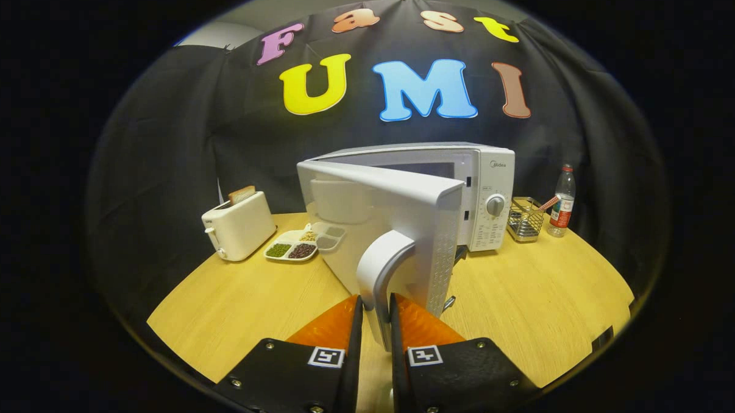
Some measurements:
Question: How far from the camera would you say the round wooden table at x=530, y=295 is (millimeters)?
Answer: 208 millimeters

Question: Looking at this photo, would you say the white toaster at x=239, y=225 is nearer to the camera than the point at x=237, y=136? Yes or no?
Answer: yes

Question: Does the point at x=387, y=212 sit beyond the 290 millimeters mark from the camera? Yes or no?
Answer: no

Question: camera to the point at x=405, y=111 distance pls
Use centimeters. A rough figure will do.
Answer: 62 centimeters

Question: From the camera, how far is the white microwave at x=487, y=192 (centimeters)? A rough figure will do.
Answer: 30 centimeters

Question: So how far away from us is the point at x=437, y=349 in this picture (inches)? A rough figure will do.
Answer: 2 inches

